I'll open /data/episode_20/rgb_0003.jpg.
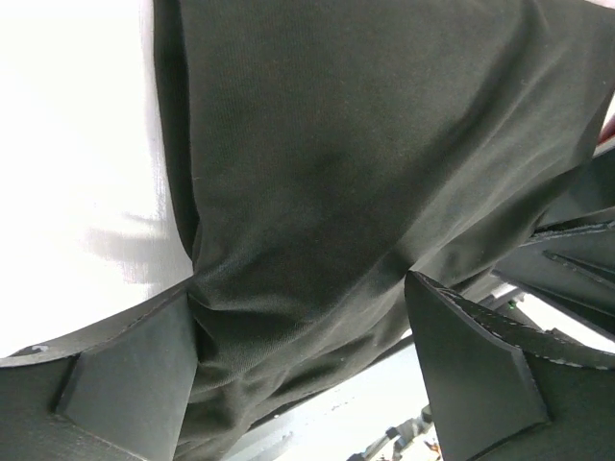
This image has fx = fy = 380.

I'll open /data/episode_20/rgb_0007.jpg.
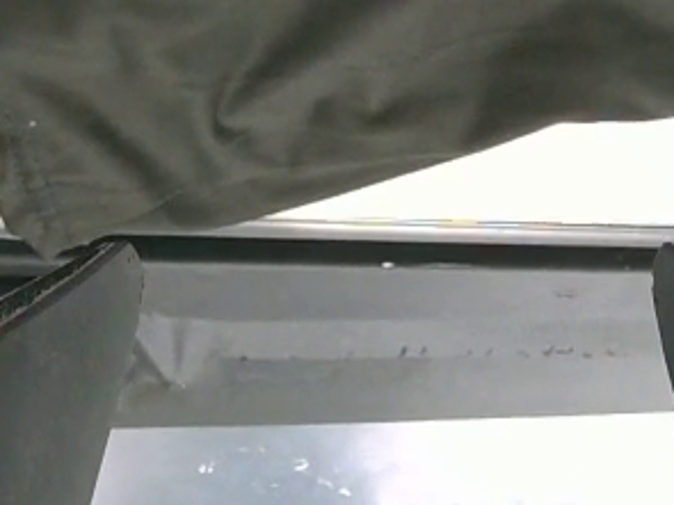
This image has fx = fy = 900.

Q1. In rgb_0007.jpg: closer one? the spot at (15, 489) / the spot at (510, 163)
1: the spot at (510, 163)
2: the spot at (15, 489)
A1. 2

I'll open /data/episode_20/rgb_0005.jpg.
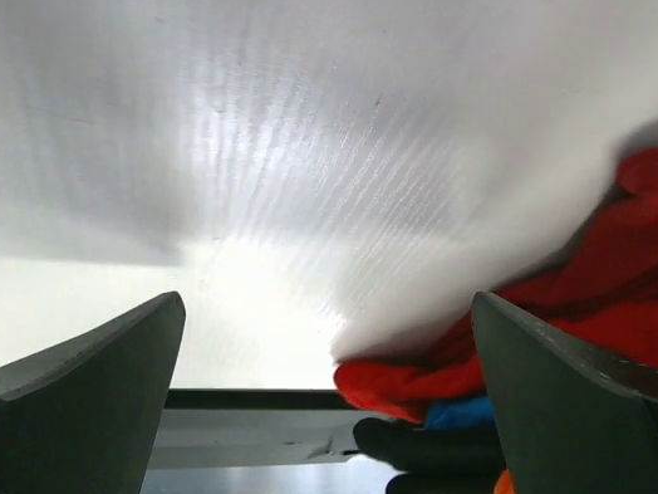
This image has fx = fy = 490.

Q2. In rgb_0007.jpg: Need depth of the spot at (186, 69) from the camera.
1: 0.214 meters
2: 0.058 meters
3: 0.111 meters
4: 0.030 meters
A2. 1

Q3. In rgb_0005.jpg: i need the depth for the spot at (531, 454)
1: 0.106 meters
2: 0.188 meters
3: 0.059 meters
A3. 1

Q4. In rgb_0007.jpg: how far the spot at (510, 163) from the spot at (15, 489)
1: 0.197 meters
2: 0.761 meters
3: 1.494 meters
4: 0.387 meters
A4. 1

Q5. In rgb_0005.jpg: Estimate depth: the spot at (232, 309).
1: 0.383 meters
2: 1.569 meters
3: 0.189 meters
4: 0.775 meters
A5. 3

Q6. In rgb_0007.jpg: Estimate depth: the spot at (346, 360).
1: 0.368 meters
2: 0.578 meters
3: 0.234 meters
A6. 1

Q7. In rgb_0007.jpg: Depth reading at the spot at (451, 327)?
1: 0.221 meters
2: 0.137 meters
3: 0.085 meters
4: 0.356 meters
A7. 4

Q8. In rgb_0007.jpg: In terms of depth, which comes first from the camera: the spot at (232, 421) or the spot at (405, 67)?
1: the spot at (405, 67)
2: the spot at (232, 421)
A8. 1

